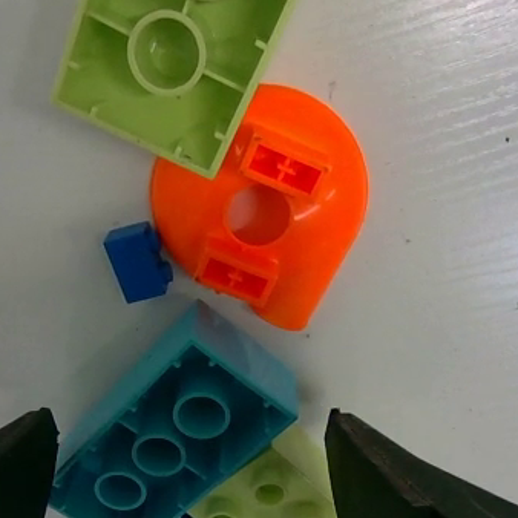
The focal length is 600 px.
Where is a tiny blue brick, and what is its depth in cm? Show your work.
Location: (137, 262)
Edges: (125, 225), (152, 297)
Apparent size = √((152 − 125)² + (297 − 225)²) = 77 px
Real size ≈ 1.7 cm
Distance = focal length × real size / apparent size = 600 × 1.7 / 77 = 13.2 cm
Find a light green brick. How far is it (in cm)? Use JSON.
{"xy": [172, 59], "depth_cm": 10.3}
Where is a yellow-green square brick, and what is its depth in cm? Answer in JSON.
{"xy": [278, 517], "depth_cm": 15.5}
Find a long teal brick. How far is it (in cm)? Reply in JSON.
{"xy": [172, 443], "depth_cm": 14.0}
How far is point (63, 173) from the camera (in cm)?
13.2
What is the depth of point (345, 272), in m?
0.141
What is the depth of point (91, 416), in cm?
15.9
